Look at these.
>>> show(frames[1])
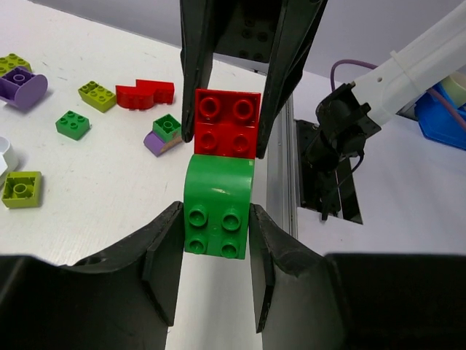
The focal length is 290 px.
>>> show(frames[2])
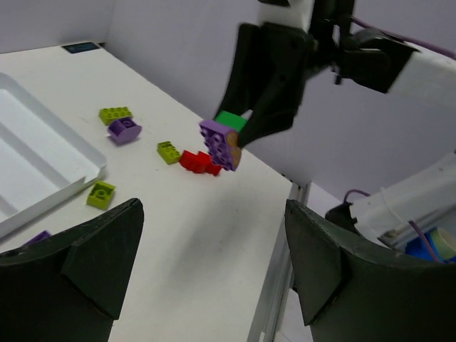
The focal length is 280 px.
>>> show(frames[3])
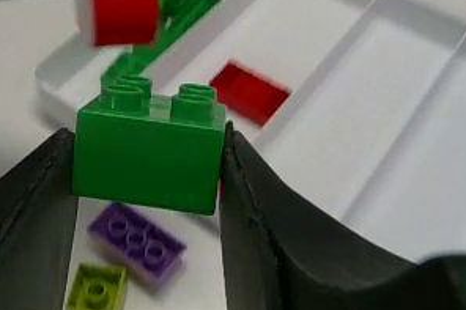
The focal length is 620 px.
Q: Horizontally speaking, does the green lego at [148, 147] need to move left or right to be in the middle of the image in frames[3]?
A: Right
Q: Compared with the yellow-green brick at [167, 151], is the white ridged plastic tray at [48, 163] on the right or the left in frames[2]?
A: Left
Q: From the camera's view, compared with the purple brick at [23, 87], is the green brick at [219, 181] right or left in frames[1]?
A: Right
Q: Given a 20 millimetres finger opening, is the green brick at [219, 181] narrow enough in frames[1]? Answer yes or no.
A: No
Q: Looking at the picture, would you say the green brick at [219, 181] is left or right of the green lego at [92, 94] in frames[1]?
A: Right
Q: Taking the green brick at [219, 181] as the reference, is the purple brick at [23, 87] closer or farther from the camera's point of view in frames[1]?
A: Farther
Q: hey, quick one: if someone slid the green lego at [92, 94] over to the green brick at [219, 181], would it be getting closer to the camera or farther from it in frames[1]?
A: Closer
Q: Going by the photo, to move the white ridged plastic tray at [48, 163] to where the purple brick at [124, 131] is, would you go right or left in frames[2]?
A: Right
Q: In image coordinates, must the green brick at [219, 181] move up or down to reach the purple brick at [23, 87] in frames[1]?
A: Up
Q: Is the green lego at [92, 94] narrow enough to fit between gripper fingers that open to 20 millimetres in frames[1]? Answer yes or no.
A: No
